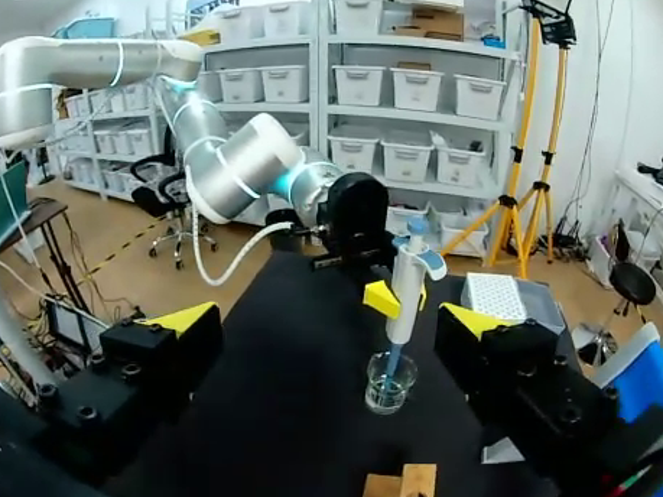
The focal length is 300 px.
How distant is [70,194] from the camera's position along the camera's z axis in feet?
9.24

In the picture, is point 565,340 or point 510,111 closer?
point 565,340

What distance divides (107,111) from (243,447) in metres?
3.08

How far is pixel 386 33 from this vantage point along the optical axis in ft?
4.79

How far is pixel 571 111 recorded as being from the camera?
1.55 meters

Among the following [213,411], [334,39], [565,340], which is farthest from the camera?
[334,39]

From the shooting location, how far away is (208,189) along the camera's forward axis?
399 mm

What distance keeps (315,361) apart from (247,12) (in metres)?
1.91

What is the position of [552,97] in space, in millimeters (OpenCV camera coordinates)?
(1593, -995, 1543)

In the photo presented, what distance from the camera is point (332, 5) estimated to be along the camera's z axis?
4.309 feet

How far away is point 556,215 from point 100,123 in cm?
457.7

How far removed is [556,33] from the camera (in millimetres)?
1056

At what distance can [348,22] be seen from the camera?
4.327ft

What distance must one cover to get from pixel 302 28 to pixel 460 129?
1236mm

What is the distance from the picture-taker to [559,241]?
201.2cm

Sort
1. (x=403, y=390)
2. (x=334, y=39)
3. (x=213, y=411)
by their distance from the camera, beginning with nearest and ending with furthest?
(x=403, y=390)
(x=213, y=411)
(x=334, y=39)

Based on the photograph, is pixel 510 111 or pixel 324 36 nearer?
pixel 324 36

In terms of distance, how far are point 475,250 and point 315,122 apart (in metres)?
1.31

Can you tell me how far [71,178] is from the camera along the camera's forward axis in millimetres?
2877

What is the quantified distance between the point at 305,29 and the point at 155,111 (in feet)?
4.45

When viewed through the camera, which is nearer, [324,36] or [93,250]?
[324,36]

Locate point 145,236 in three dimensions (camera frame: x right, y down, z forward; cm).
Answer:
(-152.1, -4.8, 216.5)

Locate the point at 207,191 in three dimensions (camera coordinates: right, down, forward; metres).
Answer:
(-0.176, -0.076, 0.400)
